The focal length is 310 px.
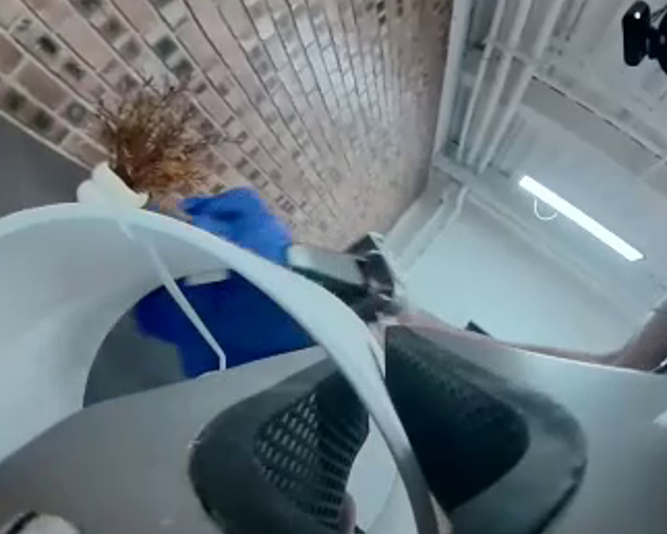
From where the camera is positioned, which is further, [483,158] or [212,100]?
[483,158]

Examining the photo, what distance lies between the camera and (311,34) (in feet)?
2.63

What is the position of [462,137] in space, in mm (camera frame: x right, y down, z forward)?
(1207, -1158, 2564)

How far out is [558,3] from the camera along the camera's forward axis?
0.92 meters

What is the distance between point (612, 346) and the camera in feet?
9.73

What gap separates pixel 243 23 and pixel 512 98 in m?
1.91

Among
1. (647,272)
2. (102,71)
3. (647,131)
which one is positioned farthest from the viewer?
(647,272)

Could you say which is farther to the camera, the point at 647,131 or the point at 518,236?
the point at 518,236

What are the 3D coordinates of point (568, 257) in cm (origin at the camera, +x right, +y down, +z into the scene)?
(238.9, 3.8, 276.9)

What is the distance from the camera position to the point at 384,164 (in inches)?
83.21

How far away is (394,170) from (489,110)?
2.935ft

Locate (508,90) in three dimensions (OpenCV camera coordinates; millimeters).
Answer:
(1218, -1167, 1709)

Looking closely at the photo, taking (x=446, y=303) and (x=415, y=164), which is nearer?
(x=415, y=164)

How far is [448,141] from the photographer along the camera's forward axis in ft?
10.06

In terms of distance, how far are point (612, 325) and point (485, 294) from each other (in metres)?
1.62

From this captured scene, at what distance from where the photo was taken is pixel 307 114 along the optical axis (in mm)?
1103

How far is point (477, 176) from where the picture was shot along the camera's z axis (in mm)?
3007

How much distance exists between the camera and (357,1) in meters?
0.80

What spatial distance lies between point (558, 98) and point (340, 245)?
82.65 inches

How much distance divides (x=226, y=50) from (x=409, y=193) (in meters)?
2.83

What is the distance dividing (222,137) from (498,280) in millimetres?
3362

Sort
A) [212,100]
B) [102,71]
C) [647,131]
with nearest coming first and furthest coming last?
[102,71] → [212,100] → [647,131]

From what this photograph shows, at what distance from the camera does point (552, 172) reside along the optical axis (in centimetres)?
255.5
